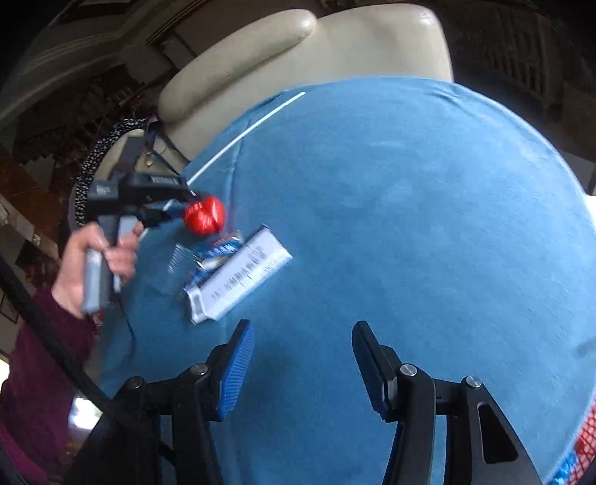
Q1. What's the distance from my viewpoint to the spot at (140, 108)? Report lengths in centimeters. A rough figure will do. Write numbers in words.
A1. two hundred nine centimetres

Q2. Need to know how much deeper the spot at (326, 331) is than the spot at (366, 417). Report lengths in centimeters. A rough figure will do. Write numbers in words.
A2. five centimetres

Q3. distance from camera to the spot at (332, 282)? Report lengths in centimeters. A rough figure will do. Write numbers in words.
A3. eighteen centimetres

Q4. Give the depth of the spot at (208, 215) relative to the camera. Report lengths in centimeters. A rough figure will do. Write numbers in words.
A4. twenty-eight centimetres

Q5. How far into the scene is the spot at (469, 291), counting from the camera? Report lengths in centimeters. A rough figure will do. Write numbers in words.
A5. thirteen centimetres

